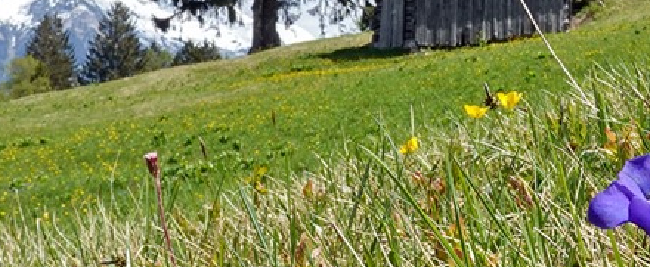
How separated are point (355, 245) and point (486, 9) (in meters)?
30.9

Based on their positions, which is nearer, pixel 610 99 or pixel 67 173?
pixel 610 99

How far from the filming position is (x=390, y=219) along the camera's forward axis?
2.30m

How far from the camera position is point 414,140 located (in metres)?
2.80

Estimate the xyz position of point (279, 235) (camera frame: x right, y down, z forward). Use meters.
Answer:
(-0.13, 0.32, 2.86)

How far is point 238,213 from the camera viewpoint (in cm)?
328

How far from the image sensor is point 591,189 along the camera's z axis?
2.30 meters

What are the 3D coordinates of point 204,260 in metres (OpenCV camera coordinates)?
(-0.39, 0.43, 3.09)

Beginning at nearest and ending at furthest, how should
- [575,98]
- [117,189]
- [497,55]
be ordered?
[575,98], [117,189], [497,55]

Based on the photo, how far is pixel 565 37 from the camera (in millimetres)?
24927

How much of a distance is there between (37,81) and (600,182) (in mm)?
85270

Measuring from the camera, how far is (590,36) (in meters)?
23.5

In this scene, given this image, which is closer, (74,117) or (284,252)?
(284,252)

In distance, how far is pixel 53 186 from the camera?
1372 cm

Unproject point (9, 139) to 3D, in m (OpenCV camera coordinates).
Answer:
(-7.28, 0.12, 22.10)

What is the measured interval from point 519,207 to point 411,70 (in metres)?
19.6

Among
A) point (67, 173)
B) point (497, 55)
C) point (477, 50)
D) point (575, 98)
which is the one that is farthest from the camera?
point (477, 50)

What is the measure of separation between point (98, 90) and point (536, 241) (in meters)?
33.3

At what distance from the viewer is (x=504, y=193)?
2.46 meters

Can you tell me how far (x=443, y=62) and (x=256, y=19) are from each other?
2193 cm

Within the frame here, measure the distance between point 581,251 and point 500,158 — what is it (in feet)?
4.32

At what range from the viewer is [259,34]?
43.1 meters

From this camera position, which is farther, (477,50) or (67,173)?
(477,50)
